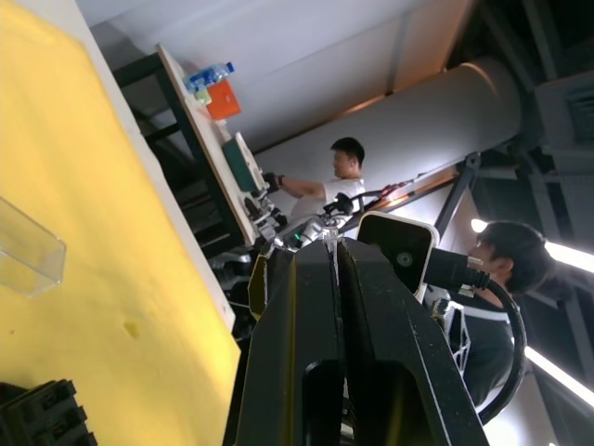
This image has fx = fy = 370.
What's the 3D distance the spot at (234, 190) to the spot at (91, 345)? 1.087 m.
depth from camera for the spot at (2, 92) 0.285 m.
Give me the range from the camera to the spot at (470, 275). 0.204 m.
